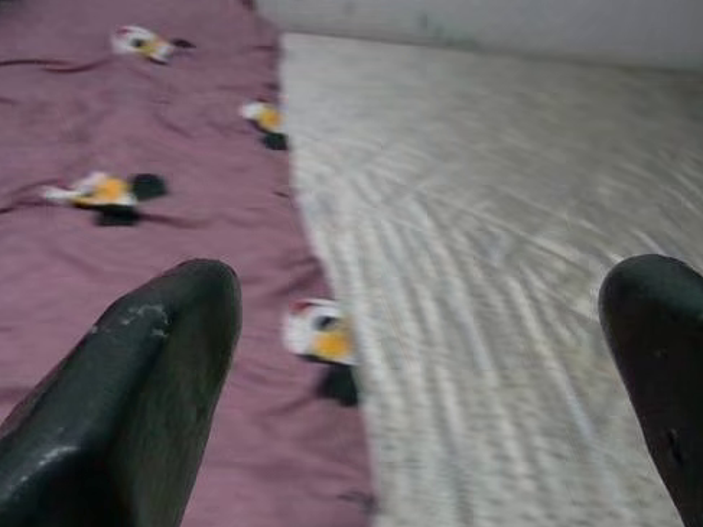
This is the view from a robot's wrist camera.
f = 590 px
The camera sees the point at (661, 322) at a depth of 8.1 centimeters.
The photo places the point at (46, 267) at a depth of 61.7 centimeters.
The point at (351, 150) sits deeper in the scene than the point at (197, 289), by 84.8 centimeters.
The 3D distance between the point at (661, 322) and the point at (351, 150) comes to 87.4 centimeters.
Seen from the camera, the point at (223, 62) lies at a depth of 105.4 centimeters.
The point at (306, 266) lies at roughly 66.2 centimeters from the camera.
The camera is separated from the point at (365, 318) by 64.0 centimeters.
